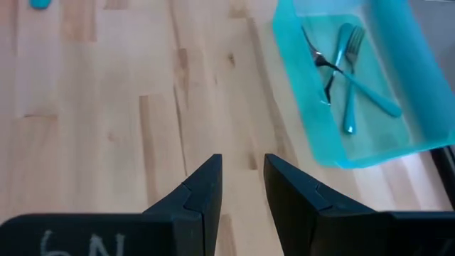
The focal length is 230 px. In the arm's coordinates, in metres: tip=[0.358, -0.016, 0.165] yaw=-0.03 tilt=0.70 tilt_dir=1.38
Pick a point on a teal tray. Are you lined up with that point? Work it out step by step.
Teal tray: at (397, 68)
Where the gripper would land if lowered straight down: (214, 190)
Gap right in the picture: about 0.280 m
Gap up in the picture: about 0.186 m
Picture right, in the arm's axes = (cos(yaw), sin(yaw)) = (cos(-0.03), sin(-0.03)) = (1.000, -0.030)
Picture up, in the arm's axes = (-sin(yaw), cos(yaw)) = (0.030, 1.000)
Move = gap right * picture right + gap up * picture up = 0.280 * (1.000, -0.030) + 0.186 * (0.030, 1.000) = (0.286, 0.178) m
Target = tip + move = (0.358, -0.016) + (0.286, 0.178) = (0.644, 0.162) m
Length of the move = sqrt(0.286^2 + 0.178^2) = 0.337 m
Lined up (within 0.02 m)? 0.337 >= 0.02, so no
